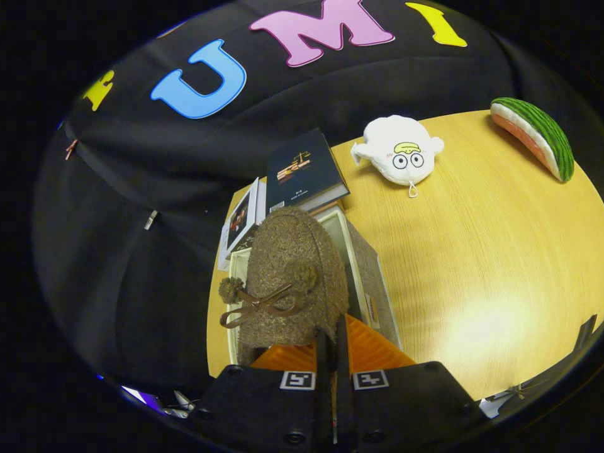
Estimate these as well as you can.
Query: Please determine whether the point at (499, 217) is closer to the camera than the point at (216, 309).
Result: Yes.
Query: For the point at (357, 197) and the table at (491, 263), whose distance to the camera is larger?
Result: The point at (357, 197).
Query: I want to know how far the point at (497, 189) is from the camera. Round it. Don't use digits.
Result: Ten inches.
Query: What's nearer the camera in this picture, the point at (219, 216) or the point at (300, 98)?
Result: The point at (300, 98).
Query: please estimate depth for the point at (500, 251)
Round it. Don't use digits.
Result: Nine inches.
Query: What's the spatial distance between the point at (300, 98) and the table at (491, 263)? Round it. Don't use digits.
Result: Twenty-eight inches.
